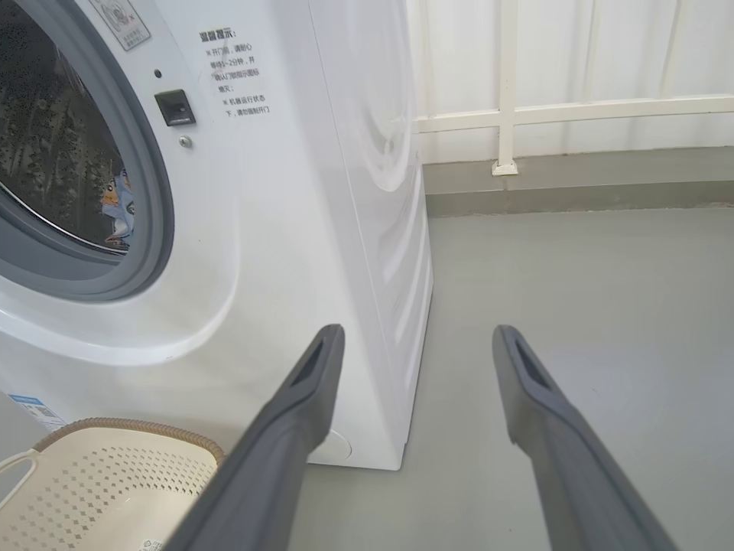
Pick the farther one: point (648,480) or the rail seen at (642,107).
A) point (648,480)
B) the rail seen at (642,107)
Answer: B
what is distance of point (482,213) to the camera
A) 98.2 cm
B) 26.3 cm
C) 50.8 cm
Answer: A
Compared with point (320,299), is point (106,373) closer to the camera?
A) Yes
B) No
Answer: B
